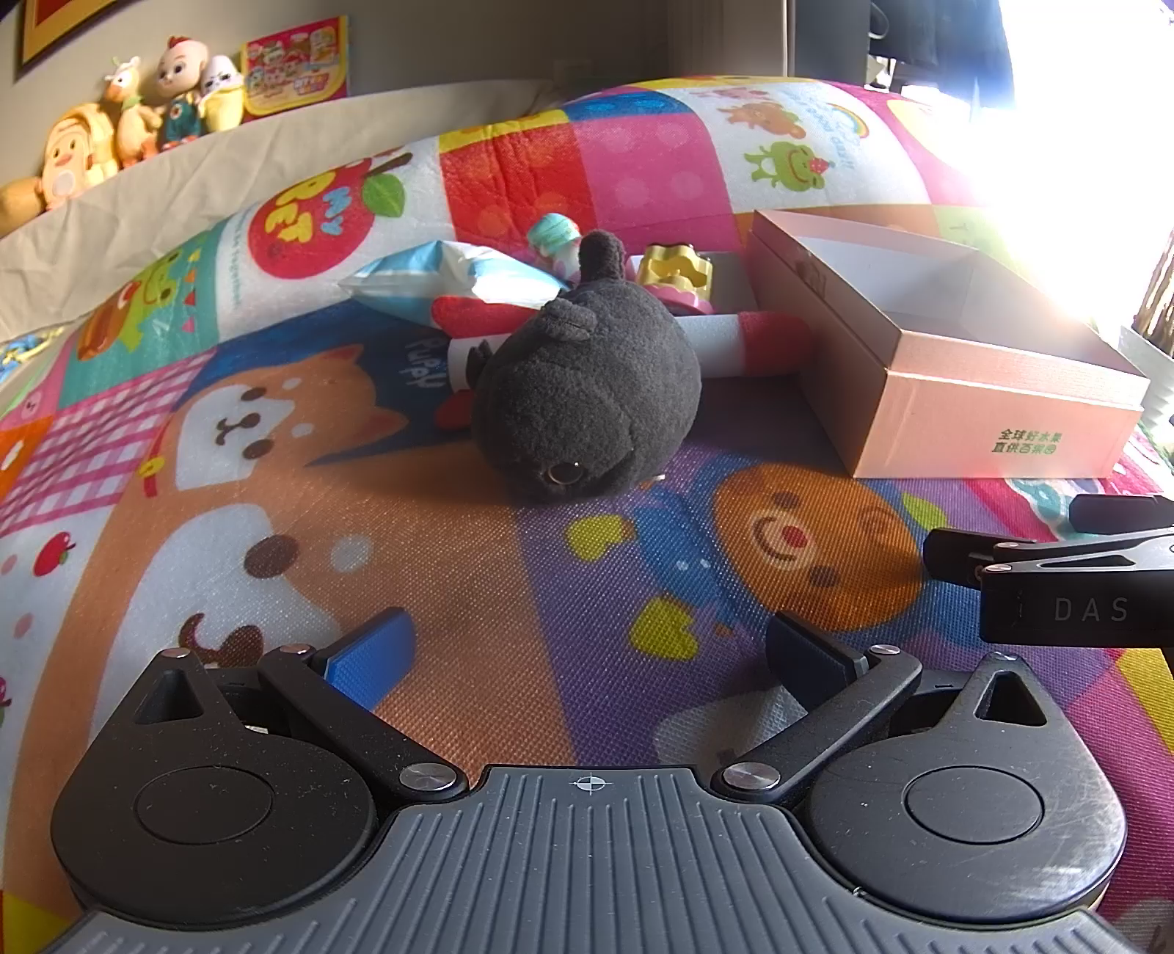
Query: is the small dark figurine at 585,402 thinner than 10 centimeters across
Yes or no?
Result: Yes
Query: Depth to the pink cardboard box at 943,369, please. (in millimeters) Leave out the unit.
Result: 177
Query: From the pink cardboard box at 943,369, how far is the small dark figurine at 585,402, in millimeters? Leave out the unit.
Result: 142
